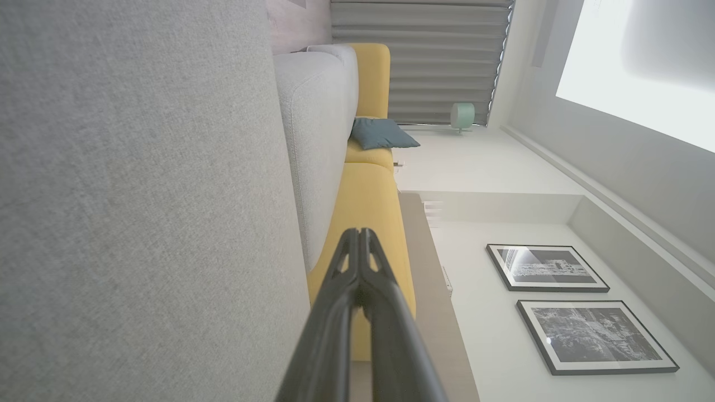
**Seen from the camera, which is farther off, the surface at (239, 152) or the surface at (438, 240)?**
The surface at (438, 240).

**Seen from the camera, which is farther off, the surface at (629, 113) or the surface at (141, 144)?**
The surface at (629, 113).

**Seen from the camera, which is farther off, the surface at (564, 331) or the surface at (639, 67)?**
The surface at (639, 67).

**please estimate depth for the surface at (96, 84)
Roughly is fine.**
~12 cm.

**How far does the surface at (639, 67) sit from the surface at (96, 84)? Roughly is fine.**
~310 cm.

